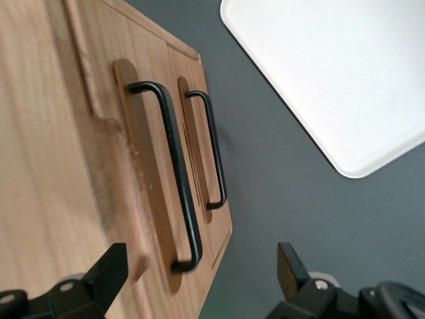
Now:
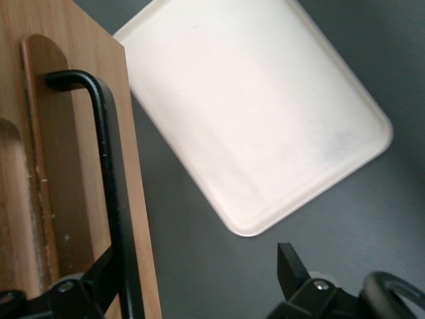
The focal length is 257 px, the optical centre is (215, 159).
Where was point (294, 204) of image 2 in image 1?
[401, 148]
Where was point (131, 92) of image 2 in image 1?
[241, 51]
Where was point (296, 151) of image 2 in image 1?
[407, 98]
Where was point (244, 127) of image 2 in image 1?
[354, 78]
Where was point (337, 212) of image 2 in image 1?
out of view
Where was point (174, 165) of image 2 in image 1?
[284, 117]
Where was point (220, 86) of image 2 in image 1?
[330, 39]
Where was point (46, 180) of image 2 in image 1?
moved
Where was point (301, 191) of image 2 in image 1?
[409, 136]
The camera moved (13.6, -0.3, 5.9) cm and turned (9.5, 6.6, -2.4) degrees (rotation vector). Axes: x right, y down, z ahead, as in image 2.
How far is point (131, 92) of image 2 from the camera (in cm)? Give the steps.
Match in image 1: (241, 51)
Lens distortion: small
Corrected for the turn = (241, 51) rotated by (-9.5, -6.6, 2.4) degrees = (214, 99)
Parallax in x = 214 - 131 = 83 px
Pixels from centre = 214 - 215 = -1 px
Depth = (focal length * move right - pixels from centre * move ahead) / parallax = (257 * 13.6 - (-1) * 5.9) / 83 = (3495.2 - (-5.9)) / 83 = 3501.1 / 83 = 42.2 cm
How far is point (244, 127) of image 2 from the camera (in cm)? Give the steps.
Match in image 1: (354, 78)
Lens distortion: small
Corrected for the turn = (354, 78) rotated by (-9.5, -6.6, 2.4) degrees = (316, 131)
Parallax in x = 316 - 244 = 72 px
Pixels from centre = 316 - 215 = 101 px
Depth = (focal length * move right - pixels from centre * move ahead) / parallax = (257 * 13.6 - 101 * 5.9) / 72 = (3495.2 - 595.9) / 72 = 2899.3 / 72 = 40.3 cm
